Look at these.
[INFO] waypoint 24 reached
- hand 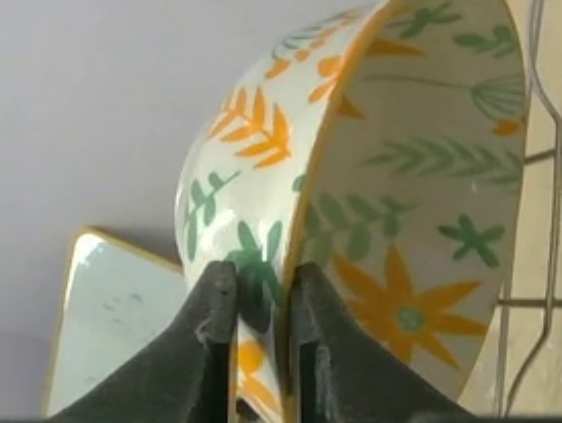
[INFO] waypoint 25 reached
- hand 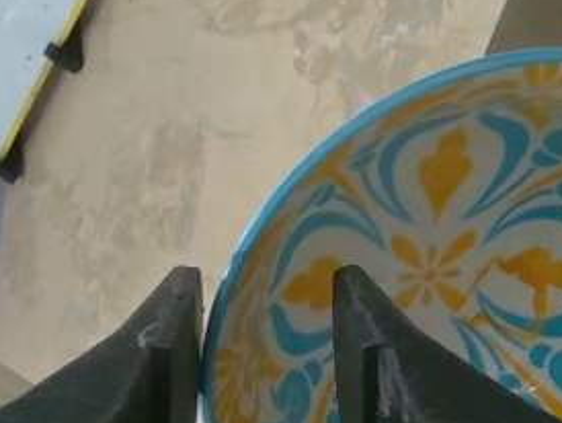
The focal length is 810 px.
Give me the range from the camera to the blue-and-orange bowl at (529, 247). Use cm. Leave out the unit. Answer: 18.9
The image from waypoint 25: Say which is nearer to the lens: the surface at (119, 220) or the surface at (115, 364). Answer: surface at (115, 364)
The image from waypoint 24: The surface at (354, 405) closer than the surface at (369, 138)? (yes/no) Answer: yes
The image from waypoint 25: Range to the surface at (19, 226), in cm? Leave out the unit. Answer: 73.2
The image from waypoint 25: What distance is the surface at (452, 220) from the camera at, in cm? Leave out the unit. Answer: 18.3
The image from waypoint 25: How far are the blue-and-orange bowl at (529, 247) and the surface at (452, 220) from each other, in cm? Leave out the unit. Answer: 2.1
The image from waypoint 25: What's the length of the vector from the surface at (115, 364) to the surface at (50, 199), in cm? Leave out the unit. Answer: 60.2
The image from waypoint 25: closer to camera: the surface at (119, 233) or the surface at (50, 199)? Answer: surface at (119, 233)
